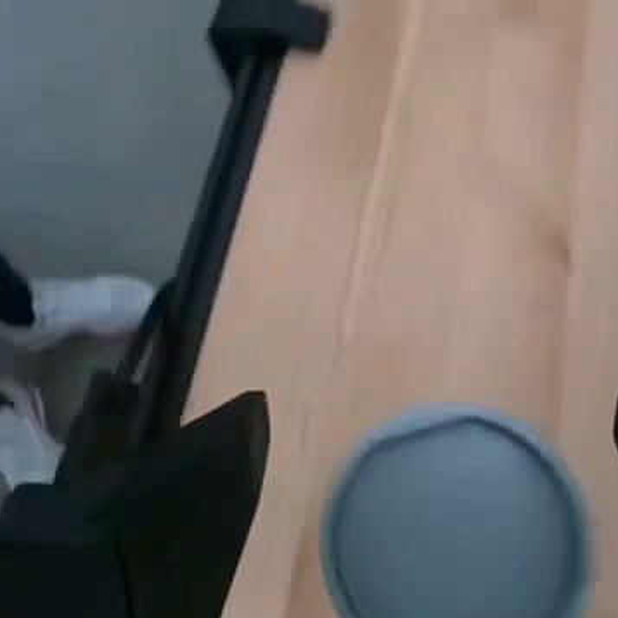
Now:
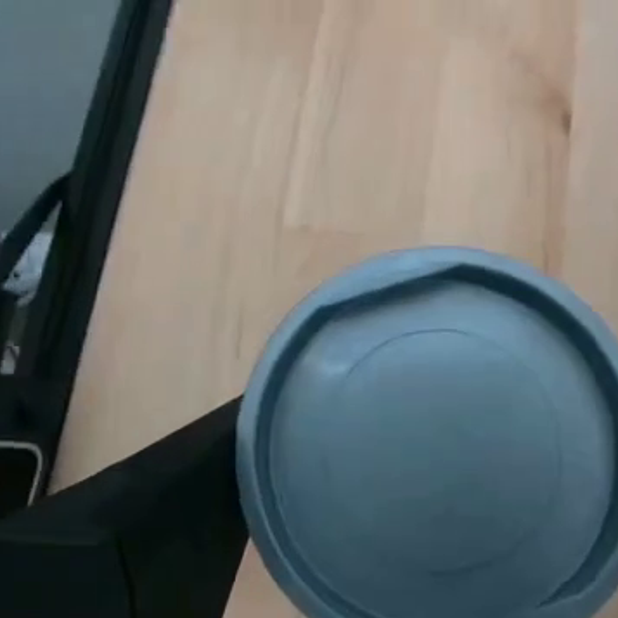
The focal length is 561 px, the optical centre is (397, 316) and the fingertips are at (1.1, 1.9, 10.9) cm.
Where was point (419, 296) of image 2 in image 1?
[443, 433]
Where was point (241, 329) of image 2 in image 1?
[306, 423]
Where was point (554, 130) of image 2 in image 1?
[556, 266]
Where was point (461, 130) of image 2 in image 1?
[483, 263]
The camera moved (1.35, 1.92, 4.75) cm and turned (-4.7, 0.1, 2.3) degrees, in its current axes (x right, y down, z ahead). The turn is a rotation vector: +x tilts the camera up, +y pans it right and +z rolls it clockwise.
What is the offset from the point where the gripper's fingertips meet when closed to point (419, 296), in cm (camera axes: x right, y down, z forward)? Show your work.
In image 1: (443, 433)
Lens distortion: small
Corrected for the turn = (443, 433) rotated by (4.7, -0.1, -2.3) degrees = (445, 384)
Disparity in y = 384 - 296 = 88 px
Pixels from centre = 384 - 316 = 68 px
Depth = (focal length · move down - pixels from centre · move ahead) / disparity = (561 · 1.92 - 68 · 4.75) / 88 = (1077.12 - 323) / 88 = 754.12 / 88 = 8.6 cm
Right of the camera = (x - centre x) · depth / focal length = (419 - 397) · 8.6 / 561 = 0.3 cm
Down from the camera = (y - centre y) · depth / focal length = (296 - 316) · 8.6 / 561 = -0.3 cm
From the fingertips = (right, down, depth) - fingertips = (0.3, -0.3, 8.6) - (1.1, 1.9, 10.9) = (-0.8, -2.2, -2.3) cm
Between the fingers? no
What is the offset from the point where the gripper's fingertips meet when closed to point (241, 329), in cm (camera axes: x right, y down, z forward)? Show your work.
In image 1: (306, 423)
Lens distortion: small
Corrected for the turn = (306, 423) rotated by (4.7, -0.1, -2.3) degrees = (310, 379)
Disparity in x = 310 - 241 = 69 px
Pixels from centre = 310 - 397 = -87 px
Depth = (focal length · move right - pixels from centre · move ahead) / disparity = (561 · 1.35 - (-87) · 4.75) / 69 = (757.35 - (-413.25)) / 69 = 1170.6 / 69 = 17.0 cm
Right of the camera = (x - centre x) · depth / focal length = (241 - 397) · 17.0 / 561 = -4.7 cm
Down from the camera = (y - centre y) · depth / focal length = (329 - 316) · 17.0 / 561 = 0.4 cm
From the fingertips = (right, down, depth) - fingertips = (-4.7, 0.4, 17.0) - (1.1, 1.9, 10.9) = (-5.8, -1.5, 6.1) cm
Between the fingers? no
